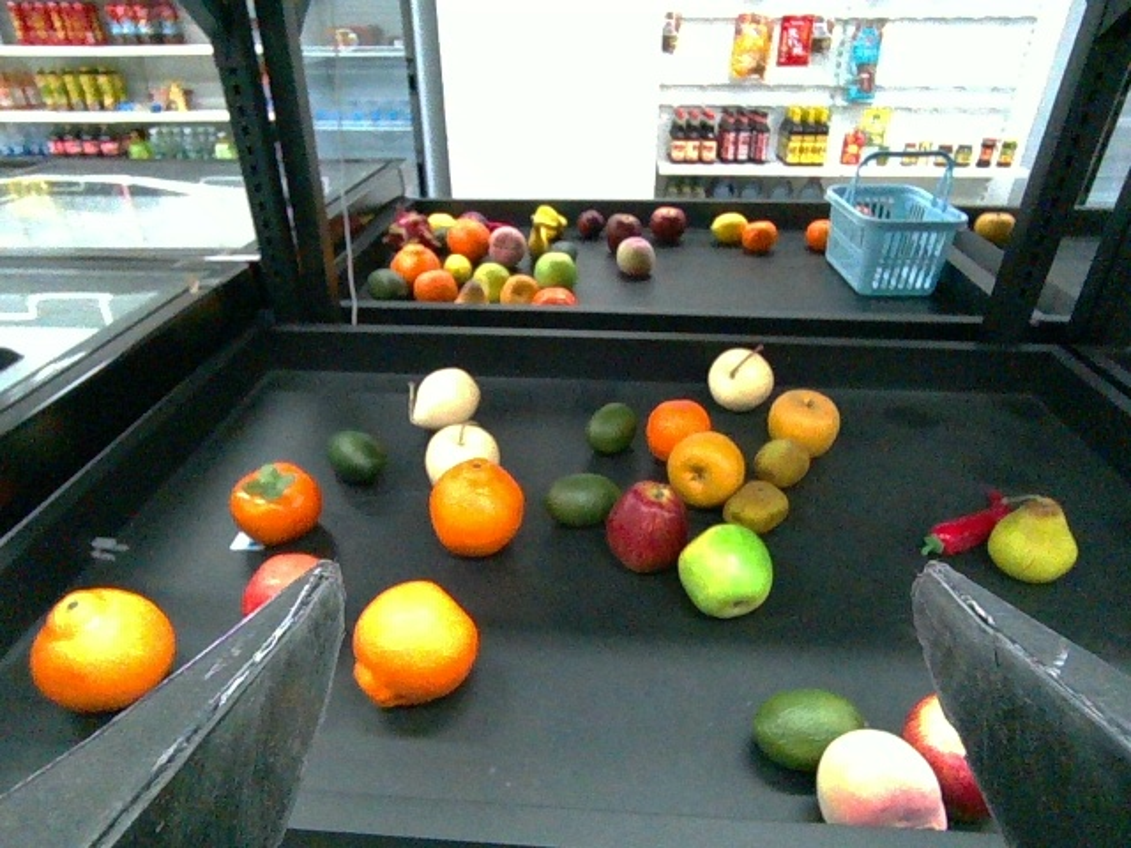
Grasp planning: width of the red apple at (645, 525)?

7.9 centimetres

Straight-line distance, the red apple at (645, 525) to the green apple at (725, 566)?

8.8 centimetres

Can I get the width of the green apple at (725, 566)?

8.4 centimetres

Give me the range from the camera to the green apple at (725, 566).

62.3 centimetres

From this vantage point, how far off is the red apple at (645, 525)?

67.6 centimetres

